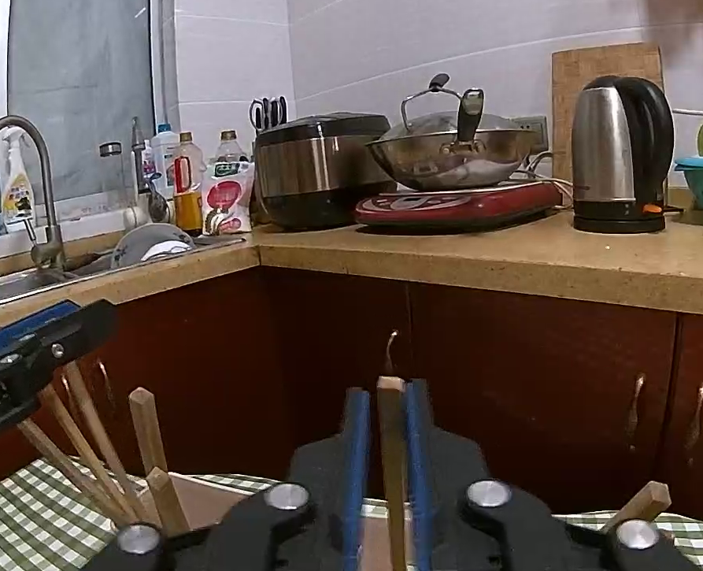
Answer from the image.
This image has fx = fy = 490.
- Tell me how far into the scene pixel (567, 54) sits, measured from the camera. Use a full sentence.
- From the viewpoint of this photo, pixel (567, 54) is 89.1 centimetres away.
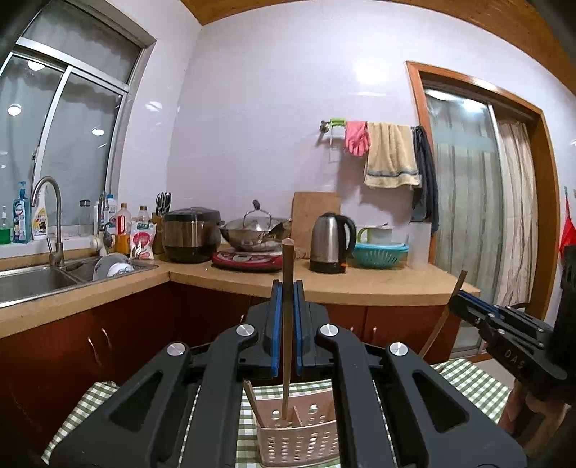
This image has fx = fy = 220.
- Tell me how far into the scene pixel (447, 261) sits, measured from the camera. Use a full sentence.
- From the viewpoint of this photo, pixel (447, 261) is 126.4 centimetres away.
